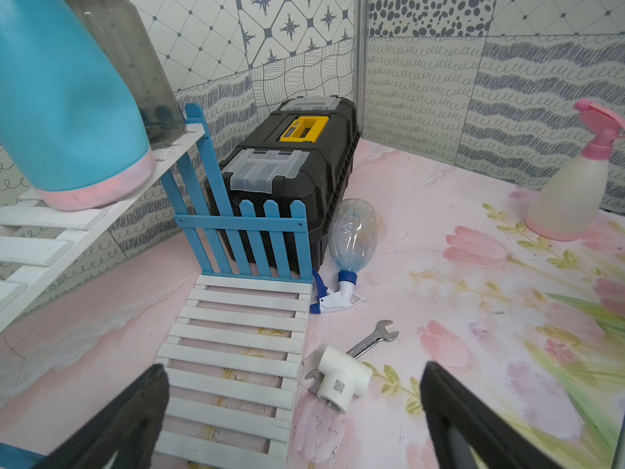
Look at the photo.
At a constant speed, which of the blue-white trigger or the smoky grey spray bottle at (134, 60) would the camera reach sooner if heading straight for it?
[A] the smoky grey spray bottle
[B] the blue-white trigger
[A]
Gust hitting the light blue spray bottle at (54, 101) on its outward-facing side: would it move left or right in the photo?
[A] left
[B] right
[B]
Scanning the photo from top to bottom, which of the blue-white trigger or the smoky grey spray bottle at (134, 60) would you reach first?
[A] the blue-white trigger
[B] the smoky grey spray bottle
[B]
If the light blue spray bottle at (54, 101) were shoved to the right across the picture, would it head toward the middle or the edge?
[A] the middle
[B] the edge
[A]
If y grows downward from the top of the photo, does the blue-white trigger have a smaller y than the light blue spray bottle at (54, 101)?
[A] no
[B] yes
[A]
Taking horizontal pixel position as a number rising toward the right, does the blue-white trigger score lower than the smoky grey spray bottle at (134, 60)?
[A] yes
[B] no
[B]
